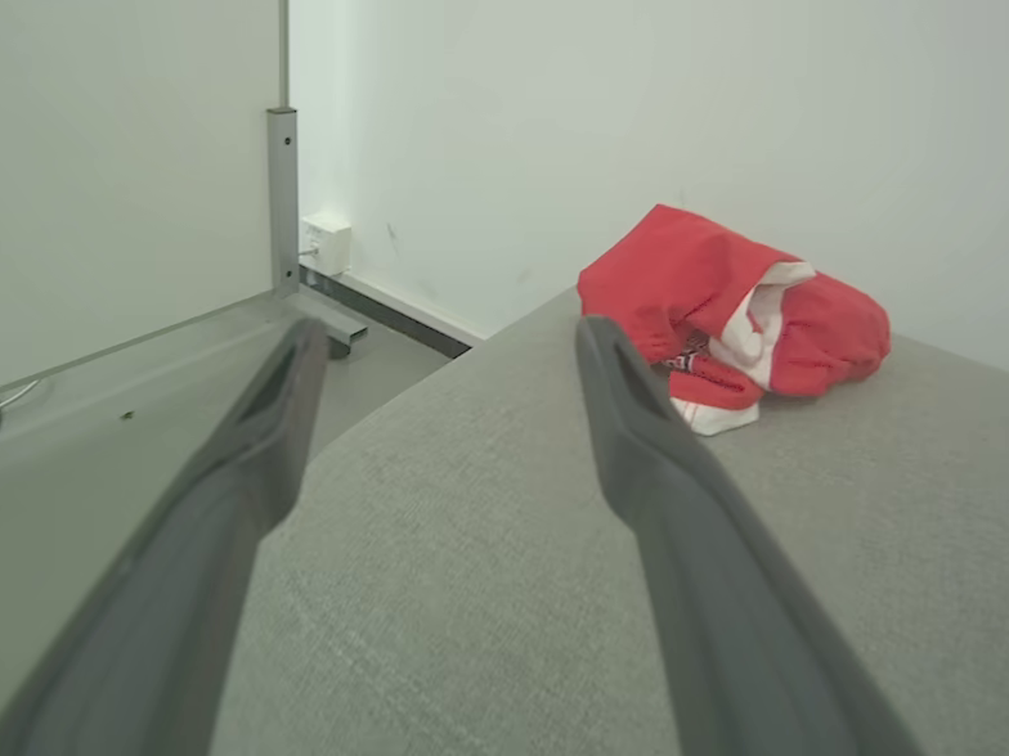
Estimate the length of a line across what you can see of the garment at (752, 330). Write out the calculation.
True span ~ 14.8 cm
Opposite edges: (646, 217), (812, 395)
Span in the image = sqrt((812 - 646)**2 + (395 - 217)**2) = 243 px
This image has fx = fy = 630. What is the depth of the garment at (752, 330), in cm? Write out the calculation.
Depth = focal length * true span / span in the image = 630 * 14.8 / 243 = 38.4 cm
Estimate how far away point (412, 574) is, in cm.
28.7
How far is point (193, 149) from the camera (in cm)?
83.2
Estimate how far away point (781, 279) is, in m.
0.363
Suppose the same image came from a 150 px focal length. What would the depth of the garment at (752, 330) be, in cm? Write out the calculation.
Depth = focal length * true span / span in the image = 150 * 14.8 / 243 = 9.1 cm
